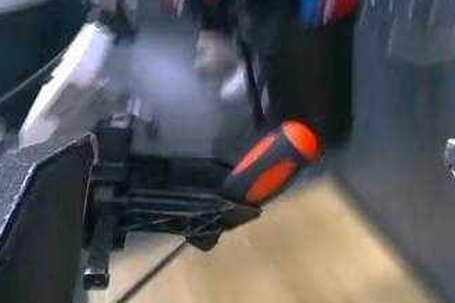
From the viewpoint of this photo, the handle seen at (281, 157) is 0.29 m away.
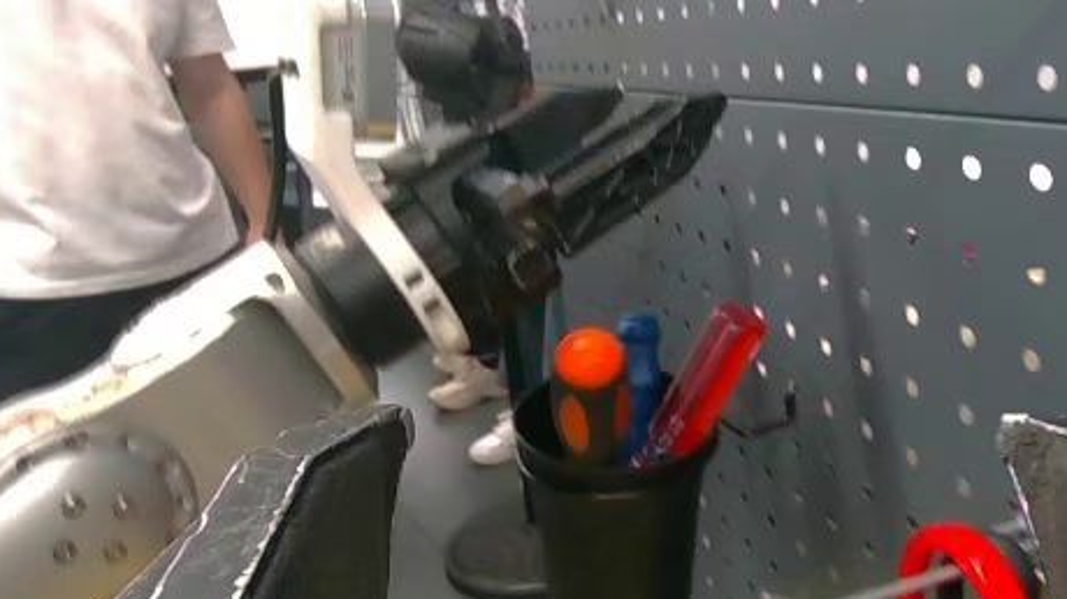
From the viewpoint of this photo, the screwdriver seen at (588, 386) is 0.32 m away.
